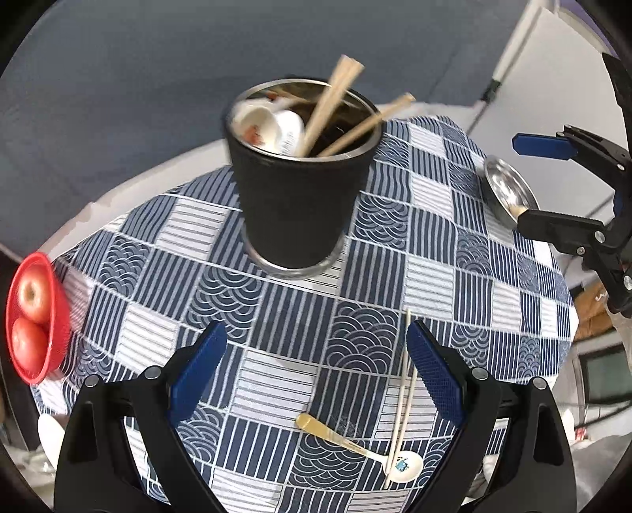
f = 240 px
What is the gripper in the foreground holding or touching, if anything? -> The gripper in the foreground doesn't appear to be holding anything; its jaws are open.
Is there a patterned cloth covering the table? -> Yes, there is.
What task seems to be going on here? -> Possibly putting utensils into a holder
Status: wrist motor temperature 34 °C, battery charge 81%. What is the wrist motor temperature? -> The wrist motor temperature is 34 °C.
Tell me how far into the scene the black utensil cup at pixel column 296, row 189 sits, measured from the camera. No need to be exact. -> About 13 cm from the camera.
